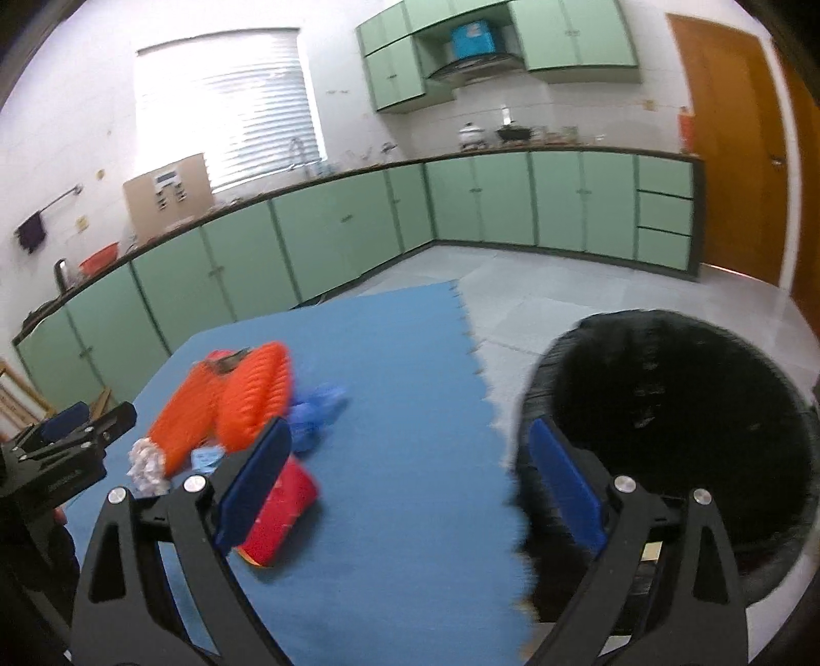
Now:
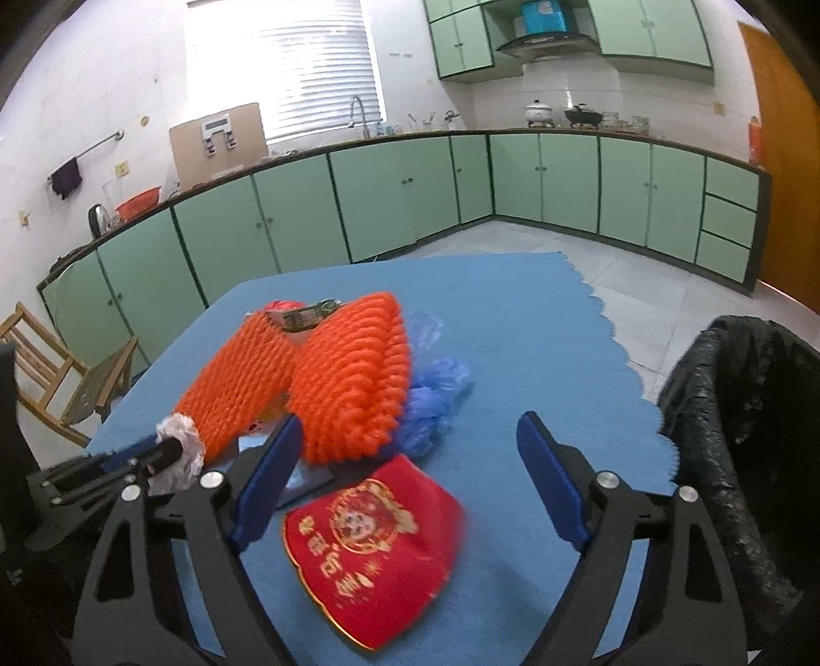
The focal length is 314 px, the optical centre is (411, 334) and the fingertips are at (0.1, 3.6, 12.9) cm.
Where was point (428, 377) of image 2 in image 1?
[311, 397]
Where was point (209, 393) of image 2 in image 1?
[169, 423]
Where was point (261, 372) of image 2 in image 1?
[202, 405]
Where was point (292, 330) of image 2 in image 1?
[224, 372]
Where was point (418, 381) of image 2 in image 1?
[300, 400]
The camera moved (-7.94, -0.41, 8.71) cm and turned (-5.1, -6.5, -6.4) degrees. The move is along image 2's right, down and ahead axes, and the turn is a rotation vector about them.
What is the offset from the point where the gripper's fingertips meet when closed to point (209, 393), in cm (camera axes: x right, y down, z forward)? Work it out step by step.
Same point in image 1: (169, 423)
Lens distortion: too large to triangulate
Estimated depth ≈ 20.1 cm
Right of the camera ≈ -15.5 cm
Down from the camera ≈ 4.5 cm
From the fingertips = (right, down, depth) - fingertips = (-15.5, 4.5, 20.1) - (0.1, 3.6, 12.9) = (-15.6, 0.9, 7.2) cm
If I closed now, would that point be between the fingertips? no
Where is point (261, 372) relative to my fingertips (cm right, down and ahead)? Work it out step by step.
Same point in image 1: (202, 405)
Lens distortion: too large to triangulate
Estimated depth ≈ 20.4 cm
Right of the camera ≈ -10.7 cm
Down from the camera ≈ 2.7 cm
From the fingertips = (right, down, depth) - fingertips = (-10.7, 2.7, 20.4) - (0.1, 3.6, 12.9) = (-10.8, -0.9, 7.5) cm
If I closed now, would that point be between the fingertips? no
